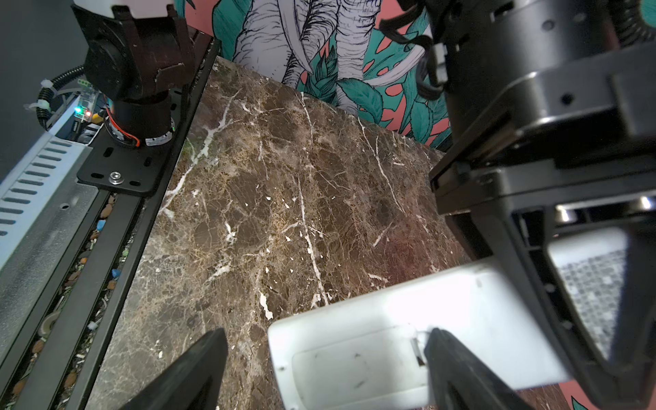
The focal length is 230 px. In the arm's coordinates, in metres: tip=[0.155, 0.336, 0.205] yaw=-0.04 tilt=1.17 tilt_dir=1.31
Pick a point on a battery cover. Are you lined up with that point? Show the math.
Battery cover: at (354, 362)
Going straight down, the gripper lands at: (302, 352)
Gap right in the picture ≈ 0.020 m
Gap up in the picture ≈ -0.004 m
Picture right, in the arm's axes = (cos(yaw), sin(yaw)) = (cos(-0.04), sin(-0.04)) = (0.999, -0.040)
Picture up, in the arm's axes = (-sin(yaw), cos(yaw)) = (0.040, 0.999)
Move = gap right · picture right + gap up · picture up = 0.020 · (0.999, -0.040) + (-0.004) · (0.040, 0.999) = (0.020, -0.005) m
New position = tip + move = (0.155, 0.336) + (0.020, -0.005) = (0.175, 0.331) m
Length of the move = √(0.020² + (-0.005)²) = 0.021 m
Lined up (within 0.02 m)? 0.021 ≥ 0.02, so no
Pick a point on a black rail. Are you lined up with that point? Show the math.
Black rail: at (117, 220)
Going straight down, the gripper lands at: (302, 352)
Gap right in the picture ≈ -0.158 m
Gap up in the picture ≈ 0.135 m
Picture right, in the arm's axes = (cos(yaw), sin(yaw)) = (cos(-0.04), sin(-0.04)) = (0.999, -0.040)
Picture up, in the arm's axes = (-sin(yaw), cos(yaw)) = (0.040, 0.999)
Move = gap right · picture right + gap up · picture up = -0.158 · (0.999, -0.040) + 0.135 · (0.040, 0.999) = (-0.152, 0.141) m
New position = tip + move = (0.155, 0.336) + (-0.152, 0.141) = (0.003, 0.477) m
Length of the move = √((-0.152)² + 0.141²) = 0.207 m
Lined up (within 0.02 m)? 0.207 ≥ 0.02, so no
